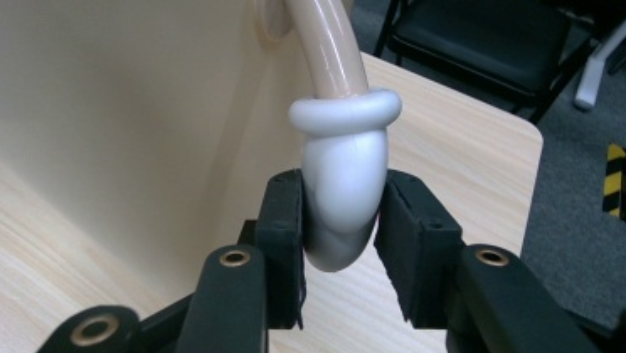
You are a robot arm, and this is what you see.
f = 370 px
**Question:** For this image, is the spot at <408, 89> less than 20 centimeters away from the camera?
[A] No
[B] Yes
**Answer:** A

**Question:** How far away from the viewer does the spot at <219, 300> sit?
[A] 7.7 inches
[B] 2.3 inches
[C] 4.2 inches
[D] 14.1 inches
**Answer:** B

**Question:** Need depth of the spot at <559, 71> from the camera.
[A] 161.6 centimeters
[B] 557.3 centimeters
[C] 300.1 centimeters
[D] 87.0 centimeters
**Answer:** D

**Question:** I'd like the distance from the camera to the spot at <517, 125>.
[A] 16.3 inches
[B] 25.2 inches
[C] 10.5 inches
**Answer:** A

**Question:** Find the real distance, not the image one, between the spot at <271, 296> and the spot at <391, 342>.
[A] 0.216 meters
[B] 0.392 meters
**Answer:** A

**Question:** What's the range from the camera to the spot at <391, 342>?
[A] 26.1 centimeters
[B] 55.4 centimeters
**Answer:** A

